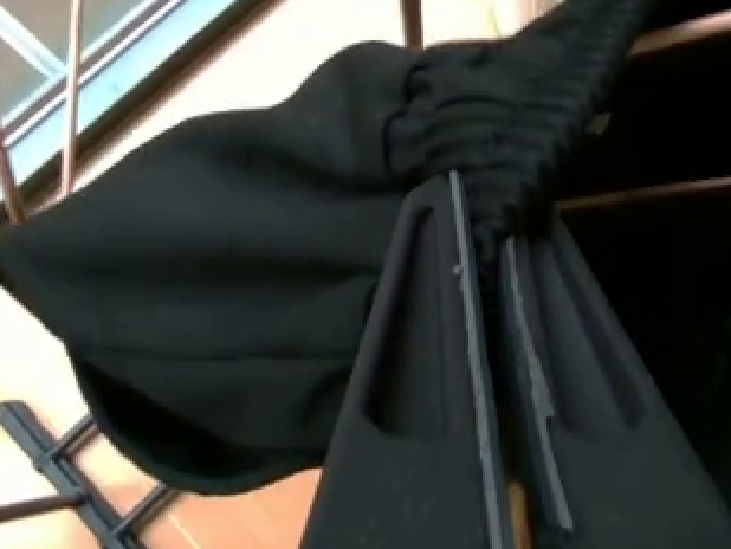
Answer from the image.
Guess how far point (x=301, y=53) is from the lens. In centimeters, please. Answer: 143.7 cm
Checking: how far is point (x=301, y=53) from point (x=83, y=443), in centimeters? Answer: 78.4 cm
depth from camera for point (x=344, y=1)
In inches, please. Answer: 57.1 in
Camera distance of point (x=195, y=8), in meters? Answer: 1.401 m
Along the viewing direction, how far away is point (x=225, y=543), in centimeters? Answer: 126.8 cm
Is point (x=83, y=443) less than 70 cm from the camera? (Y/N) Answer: N
